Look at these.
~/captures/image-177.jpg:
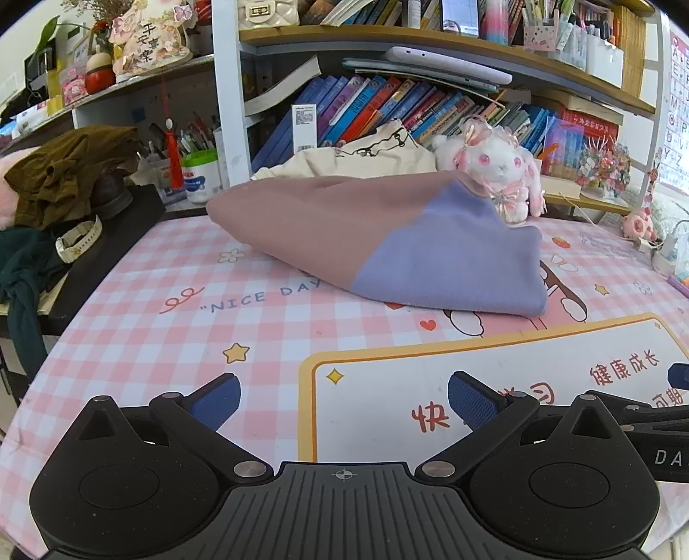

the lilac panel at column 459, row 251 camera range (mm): 367
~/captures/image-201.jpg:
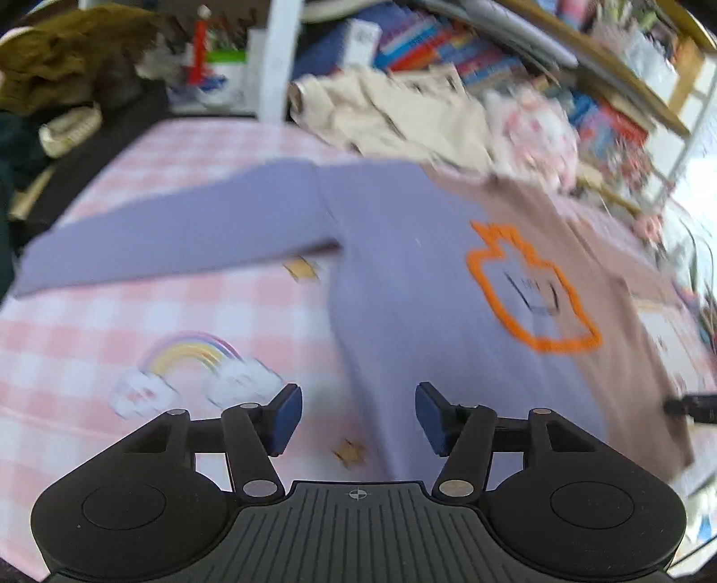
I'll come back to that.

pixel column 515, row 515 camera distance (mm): 49
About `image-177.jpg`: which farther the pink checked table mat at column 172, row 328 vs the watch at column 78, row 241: watch
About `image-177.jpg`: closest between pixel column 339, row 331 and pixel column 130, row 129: pixel column 339, row 331
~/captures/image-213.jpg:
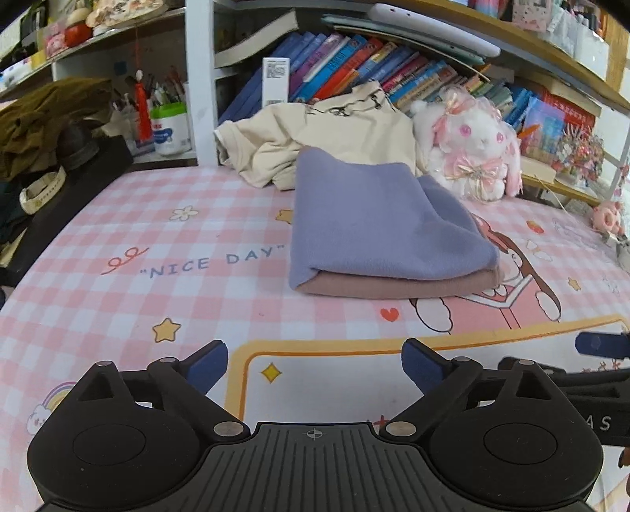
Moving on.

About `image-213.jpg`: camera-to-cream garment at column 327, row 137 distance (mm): 413
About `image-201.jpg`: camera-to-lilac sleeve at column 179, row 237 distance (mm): 242
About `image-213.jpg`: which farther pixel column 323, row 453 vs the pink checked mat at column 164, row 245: pink checked mat at column 164, row 245
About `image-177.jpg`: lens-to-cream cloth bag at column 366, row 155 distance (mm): 529
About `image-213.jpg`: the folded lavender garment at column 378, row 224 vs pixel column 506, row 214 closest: folded lavender garment at column 378, row 224
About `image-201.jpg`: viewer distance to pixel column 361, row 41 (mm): 381
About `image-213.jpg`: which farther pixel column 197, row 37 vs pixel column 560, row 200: pixel column 560, row 200
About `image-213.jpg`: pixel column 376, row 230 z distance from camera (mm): 266
